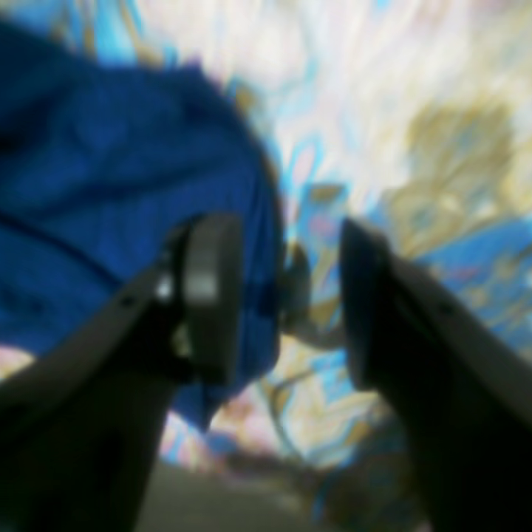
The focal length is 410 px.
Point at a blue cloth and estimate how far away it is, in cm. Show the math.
Position in the image: (15, 163)
Opposite edges: (0, 343), (76, 59)
Apparent size = sqrt((76 - 0)^2 + (343 - 59)^2) = 294 px
Real size: about 14.5 cm
Depth = focal length * real size / apparent size = 410 * 14.5 / 294 = 20.2 cm
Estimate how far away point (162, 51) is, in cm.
18.7
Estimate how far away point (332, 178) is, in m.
0.193
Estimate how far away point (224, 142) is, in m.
0.190
